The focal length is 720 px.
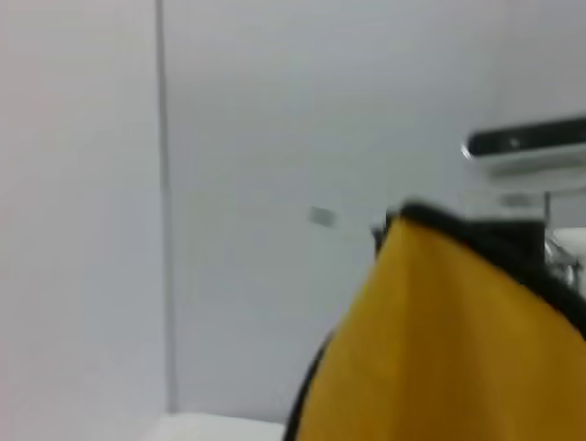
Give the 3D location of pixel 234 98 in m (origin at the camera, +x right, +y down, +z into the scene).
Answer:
(-0.064, -0.134, 0.803)

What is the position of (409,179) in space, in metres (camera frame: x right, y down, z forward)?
(0.128, -0.045, 0.799)

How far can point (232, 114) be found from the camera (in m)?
0.81

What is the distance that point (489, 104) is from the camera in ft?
2.55

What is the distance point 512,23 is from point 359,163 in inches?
8.36

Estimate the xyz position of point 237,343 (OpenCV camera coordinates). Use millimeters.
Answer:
(-67, 148, 866)

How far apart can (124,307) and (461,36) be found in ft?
1.52

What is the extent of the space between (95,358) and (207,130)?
0.902ft

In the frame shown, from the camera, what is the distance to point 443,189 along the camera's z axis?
0.80 m

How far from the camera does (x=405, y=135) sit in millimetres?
790

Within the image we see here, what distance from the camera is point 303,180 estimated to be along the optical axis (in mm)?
811

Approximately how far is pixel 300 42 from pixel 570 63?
284 mm

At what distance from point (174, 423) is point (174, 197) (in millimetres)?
278

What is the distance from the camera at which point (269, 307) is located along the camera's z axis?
85.0cm

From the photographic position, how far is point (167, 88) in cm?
81.4

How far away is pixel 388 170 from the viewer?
798mm

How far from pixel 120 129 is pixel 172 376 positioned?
313mm

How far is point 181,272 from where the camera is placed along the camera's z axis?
85.4 cm
